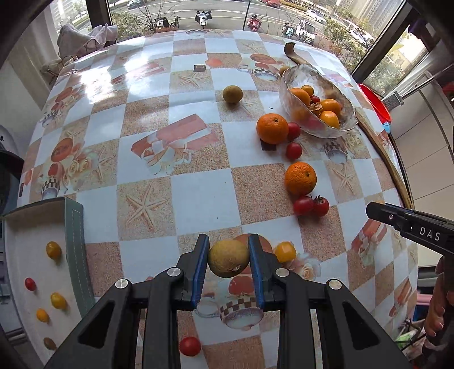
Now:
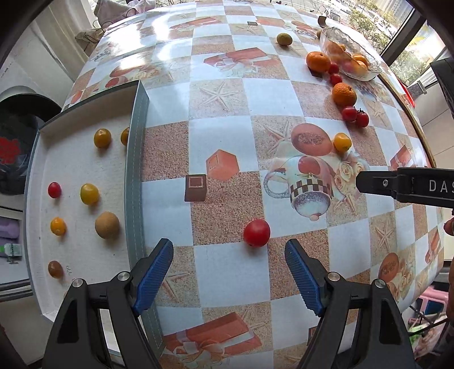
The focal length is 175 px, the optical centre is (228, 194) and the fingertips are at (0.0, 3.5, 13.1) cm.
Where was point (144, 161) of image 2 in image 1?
[91, 278]
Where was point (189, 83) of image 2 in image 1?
[116, 187]
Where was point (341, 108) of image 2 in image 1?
[294, 199]
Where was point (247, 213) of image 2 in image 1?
[182, 329]
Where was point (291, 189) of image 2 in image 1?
[220, 310]
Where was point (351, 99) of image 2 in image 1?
[308, 188]
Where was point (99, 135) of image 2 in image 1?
[50, 251]
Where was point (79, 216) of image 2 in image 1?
[56, 312]
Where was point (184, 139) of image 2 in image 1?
[118, 262]
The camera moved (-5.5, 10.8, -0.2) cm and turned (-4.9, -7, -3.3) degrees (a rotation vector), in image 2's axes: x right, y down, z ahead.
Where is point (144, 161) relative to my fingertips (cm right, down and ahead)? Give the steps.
In image 1: (91, 278)
Lens distortion: too large to triangulate
Depth by eye ≈ 16.4 cm
Right of the camera ≈ -8.7 cm
Down from the camera ≈ -3.4 cm
From the fingertips = (right, down, depth) - fingertips = (-8.7, -3.4, 16.4) - (0.0, 3.5, 13.1) = (-8.7, -6.9, 3.3) cm
Between the fingers? no
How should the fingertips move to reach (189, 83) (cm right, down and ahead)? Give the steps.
In image 1: (116, 187)
Lens distortion: too large to triangulate
Depth by eye ≈ 18.3 cm
Right of the camera ≈ -4.9 cm
Down from the camera ≈ -13.7 cm
From the fingertips = (right, down, depth) - fingertips = (-4.9, -13.7, 18.3) - (0.0, 3.5, 13.1) = (-4.9, -17.2, 5.2) cm
Between the fingers? no
